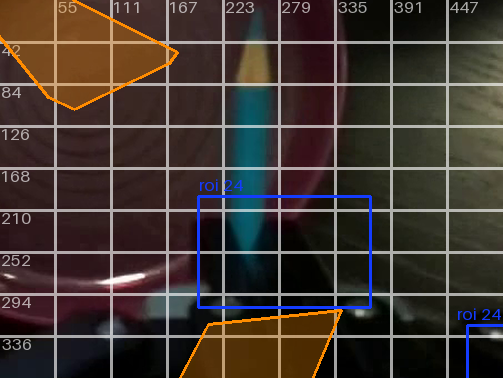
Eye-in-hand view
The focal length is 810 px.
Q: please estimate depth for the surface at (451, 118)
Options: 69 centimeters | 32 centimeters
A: 32 centimeters
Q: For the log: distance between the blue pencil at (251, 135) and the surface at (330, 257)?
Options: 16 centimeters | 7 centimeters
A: 16 centimeters
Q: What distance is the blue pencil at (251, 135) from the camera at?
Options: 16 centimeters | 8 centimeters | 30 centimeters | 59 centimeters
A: 16 centimeters
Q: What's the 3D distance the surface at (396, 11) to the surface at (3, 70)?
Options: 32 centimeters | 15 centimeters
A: 15 centimeters
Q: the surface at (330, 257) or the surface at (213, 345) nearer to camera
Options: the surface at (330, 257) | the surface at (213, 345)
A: the surface at (213, 345)
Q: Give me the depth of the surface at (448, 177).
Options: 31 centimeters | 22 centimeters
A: 31 centimeters
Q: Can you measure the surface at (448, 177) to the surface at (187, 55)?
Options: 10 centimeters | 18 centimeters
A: 10 centimeters
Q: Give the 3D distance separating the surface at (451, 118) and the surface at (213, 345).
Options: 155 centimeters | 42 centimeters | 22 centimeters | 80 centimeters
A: 22 centimeters
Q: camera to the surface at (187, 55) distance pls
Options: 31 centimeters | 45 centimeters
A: 31 centimeters
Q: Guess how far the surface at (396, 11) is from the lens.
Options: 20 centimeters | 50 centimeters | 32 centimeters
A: 32 centimeters
